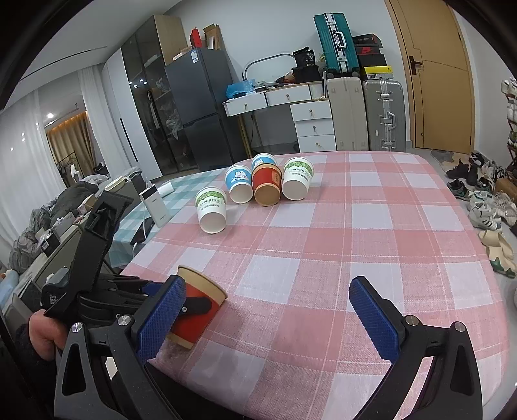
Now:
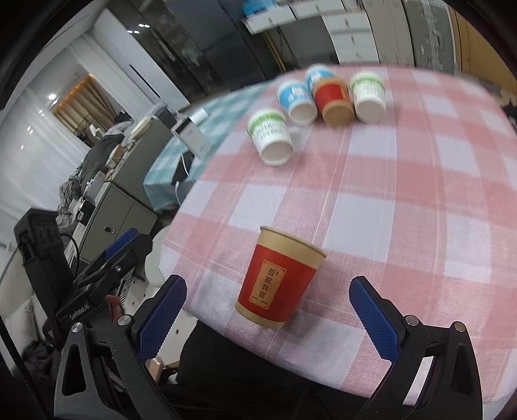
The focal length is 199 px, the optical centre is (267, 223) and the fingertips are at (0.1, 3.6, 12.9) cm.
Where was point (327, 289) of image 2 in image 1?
[233, 325]
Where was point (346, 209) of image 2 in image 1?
[259, 266]
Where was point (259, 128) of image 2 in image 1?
[202, 202]
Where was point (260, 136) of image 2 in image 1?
[201, 208]
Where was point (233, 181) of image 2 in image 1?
[177, 244]
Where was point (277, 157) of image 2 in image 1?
[213, 227]
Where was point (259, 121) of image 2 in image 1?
[204, 197]
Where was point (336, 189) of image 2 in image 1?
[253, 252]
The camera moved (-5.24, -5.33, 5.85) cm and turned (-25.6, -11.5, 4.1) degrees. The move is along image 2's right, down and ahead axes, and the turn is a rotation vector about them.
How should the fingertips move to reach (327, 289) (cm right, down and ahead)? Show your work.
In image 1: (233, 325)
Lens distortion: too large to triangulate
Depth ≈ 20.0 cm
Right of the camera ≈ 6.6 cm
Down from the camera ≈ 7.2 cm
From the fingertips = (right, down, depth) - fingertips = (6.6, 7.2, 20.0) - (0.1, 3.6, 12.9) = (6.5, 3.6, 7.1) cm
Would closing now pinch that exact spot? no
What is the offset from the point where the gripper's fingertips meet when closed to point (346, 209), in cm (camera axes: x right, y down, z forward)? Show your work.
In image 1: (259, 266)
Lens distortion: too large to triangulate
Depth ≈ 23.4 cm
Right of the camera ≈ 9.9 cm
Down from the camera ≈ -1.7 cm
From the fingertips = (right, down, depth) - fingertips = (9.9, -1.7, 23.4) - (0.1, 3.6, 12.9) = (9.8, -5.3, 10.5) cm
Would closing now pinch that exact spot? no
